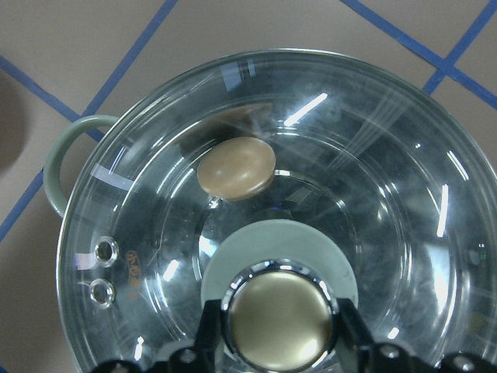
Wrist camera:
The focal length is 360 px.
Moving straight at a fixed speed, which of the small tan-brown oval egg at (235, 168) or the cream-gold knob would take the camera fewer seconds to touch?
the cream-gold knob
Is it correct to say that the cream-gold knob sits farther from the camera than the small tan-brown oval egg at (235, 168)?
no
